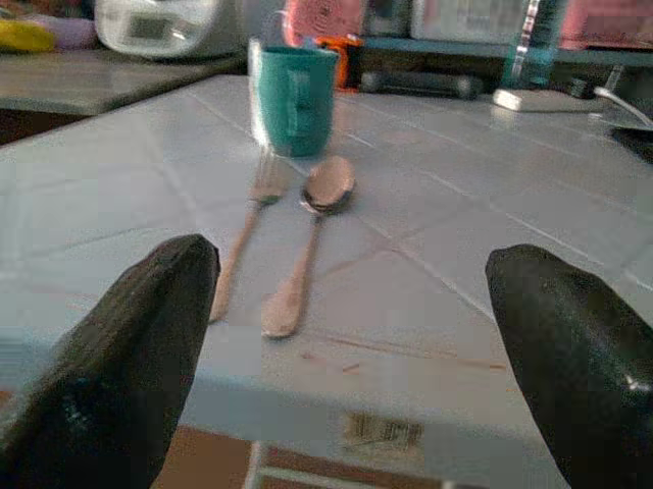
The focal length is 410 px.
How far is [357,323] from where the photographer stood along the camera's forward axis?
20.0 cm

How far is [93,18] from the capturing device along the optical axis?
3.678 feet

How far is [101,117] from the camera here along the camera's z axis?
509 mm

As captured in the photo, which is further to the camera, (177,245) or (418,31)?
(418,31)

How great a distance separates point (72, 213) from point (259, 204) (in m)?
0.13

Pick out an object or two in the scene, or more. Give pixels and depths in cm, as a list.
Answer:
- mug (292, 96): 35.0 cm
- fork (245, 229): 27.4 cm

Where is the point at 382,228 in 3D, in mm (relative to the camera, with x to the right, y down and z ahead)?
(38, -6, 283)

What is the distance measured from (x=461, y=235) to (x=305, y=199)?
112mm

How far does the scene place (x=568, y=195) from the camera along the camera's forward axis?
35.3cm

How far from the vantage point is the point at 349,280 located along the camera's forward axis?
22.9cm

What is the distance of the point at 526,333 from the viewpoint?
83 mm

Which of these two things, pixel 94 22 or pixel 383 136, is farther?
pixel 94 22

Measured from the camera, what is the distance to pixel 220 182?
34.1 cm

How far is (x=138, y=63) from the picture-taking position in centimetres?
88.0

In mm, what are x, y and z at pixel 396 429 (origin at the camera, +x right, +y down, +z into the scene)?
(28, 76, 163)

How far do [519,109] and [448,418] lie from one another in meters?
0.61

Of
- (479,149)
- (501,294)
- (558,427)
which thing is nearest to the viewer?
(558,427)
